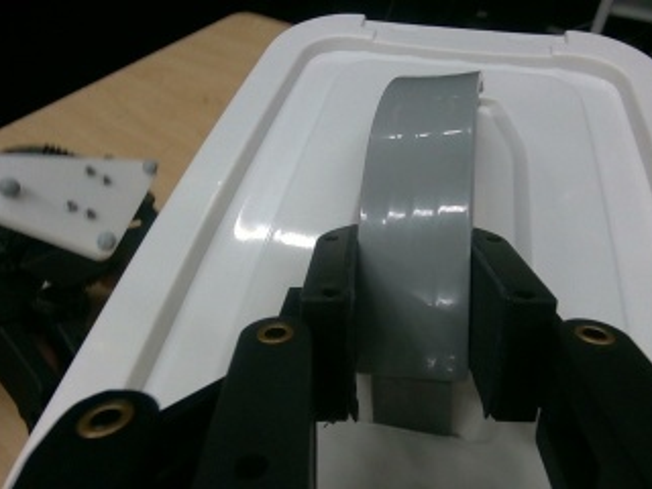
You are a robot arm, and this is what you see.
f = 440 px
Prompt: Checking: how far is pixel (23, 247) from my camera right now? [centimeters] Digits only.
Response: 21.2

Prompt: Okay, the lid @ (593, 184) versus the handle @ (416, 233): which one's closer to the camera?
Response: handle

Prompt: From the camera's viewpoint, is pixel (200, 74) closer in than pixel (428, 398)?
Response: no

Prompt: Taking depth into account, what's the distance between the handle @ (416, 233) and the lid @ (593, 184)? [centimeters] Digits only.
Response: 11.4

Prompt: Checking: how far is pixel (396, 278) from my camera right now? [centimeters] Digits only.
Response: 9.6

